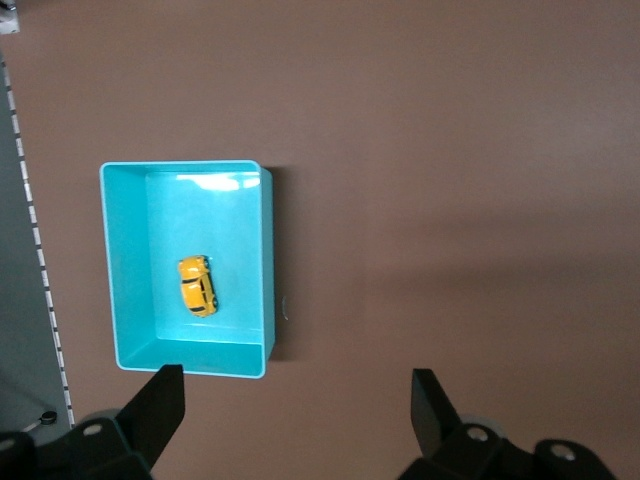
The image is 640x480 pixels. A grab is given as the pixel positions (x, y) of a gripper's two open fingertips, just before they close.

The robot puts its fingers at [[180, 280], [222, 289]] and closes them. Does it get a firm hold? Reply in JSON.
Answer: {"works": true}

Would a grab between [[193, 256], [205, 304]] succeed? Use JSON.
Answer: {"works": false, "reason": "finger_hits_object"}

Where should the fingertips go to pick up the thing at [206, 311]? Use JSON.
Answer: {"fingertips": [[176, 285], [222, 276]]}

